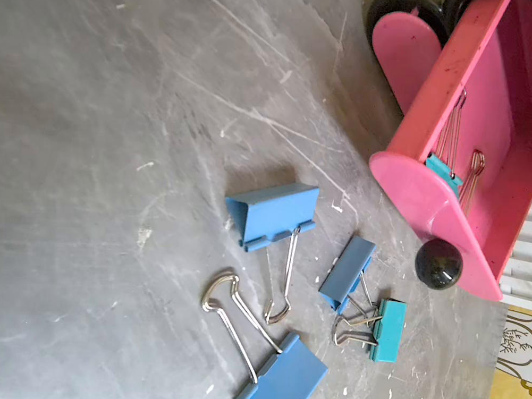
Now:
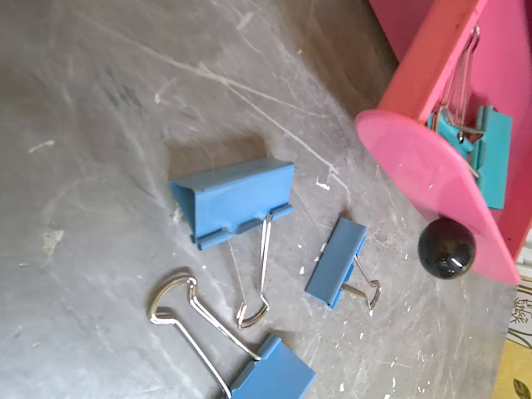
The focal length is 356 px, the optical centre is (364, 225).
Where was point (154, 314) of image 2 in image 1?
[206, 304]
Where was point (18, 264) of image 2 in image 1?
[120, 252]
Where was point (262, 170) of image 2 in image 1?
[295, 191]
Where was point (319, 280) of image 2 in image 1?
[329, 289]
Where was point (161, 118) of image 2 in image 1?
[223, 149]
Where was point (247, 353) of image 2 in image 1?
[271, 345]
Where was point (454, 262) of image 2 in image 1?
[445, 275]
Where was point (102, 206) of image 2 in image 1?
[178, 213]
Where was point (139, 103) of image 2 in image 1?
[210, 137]
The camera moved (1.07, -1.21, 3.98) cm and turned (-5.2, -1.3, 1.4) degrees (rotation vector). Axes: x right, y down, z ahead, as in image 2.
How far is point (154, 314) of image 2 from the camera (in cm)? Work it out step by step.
In image 1: (206, 304)
Lens distortion: small
Corrected for the turn = (206, 304) rotated by (5.2, 1.3, -1.4) degrees = (220, 274)
Disparity in x = 220 - 154 = 66 px
Pixels from centre = 220 - 364 = -144 px
Depth = (focal length · move right - pixels from centre · move ahead) / disparity = (356 · 1.07 - (-144) · 3.98) / 66 = (380.92 - (-573.12)) / 66 = 954.04 / 66 = 14.5 cm
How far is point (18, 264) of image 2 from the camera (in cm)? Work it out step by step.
In image 1: (120, 252)
Lens distortion: small
Corrected for the turn = (120, 252) rotated by (5.2, 1.3, -1.4) degrees = (133, 225)
Disparity in x = 133 - 18 = 115 px
Pixels from centre = 133 - 364 = -231 px
Depth = (focal length · move right - pixels from centre · move ahead) / disparity = (356 · 1.07 - (-231) · 3.98) / 115 = (380.92 - (-919.38)) / 115 = 1300.3 / 115 = 11.3 cm
